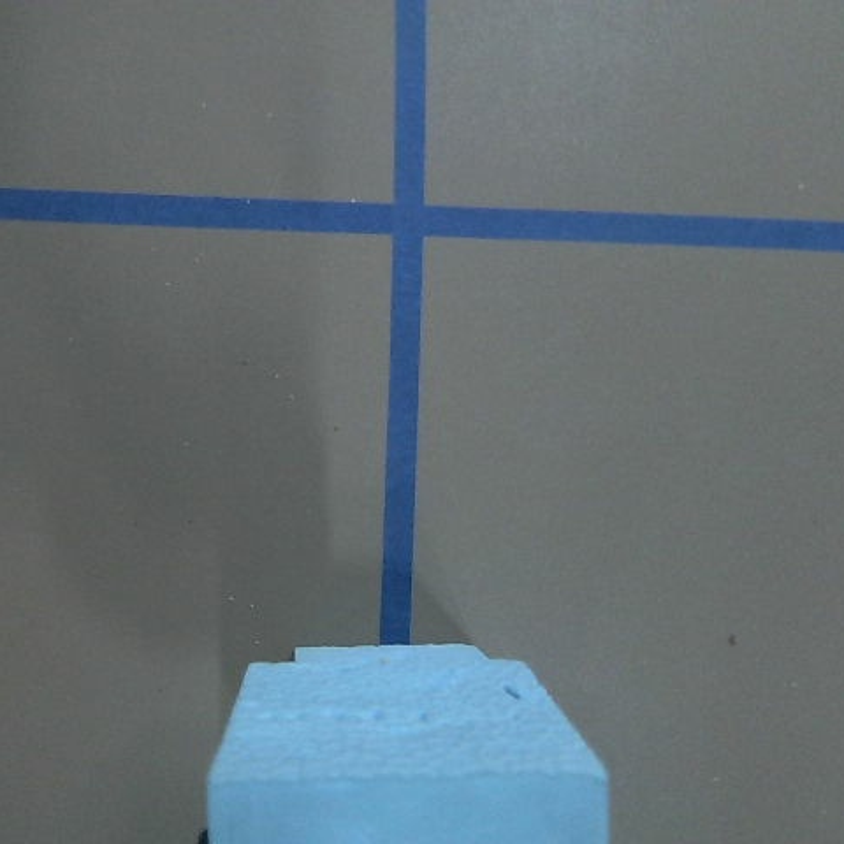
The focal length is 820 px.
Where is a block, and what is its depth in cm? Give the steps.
Pixel: (394, 742)
Opposite edges: (222, 744), (586, 744)
Span in the image = 586 - 222 = 364 px
Real span ~ 6.1 cm
Distance from the camera = focal length * real span / span in the image = 820 * 6.1 / 364 = 13.7 cm
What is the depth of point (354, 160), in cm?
26.4
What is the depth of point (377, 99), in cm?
26.4
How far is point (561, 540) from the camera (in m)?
0.270
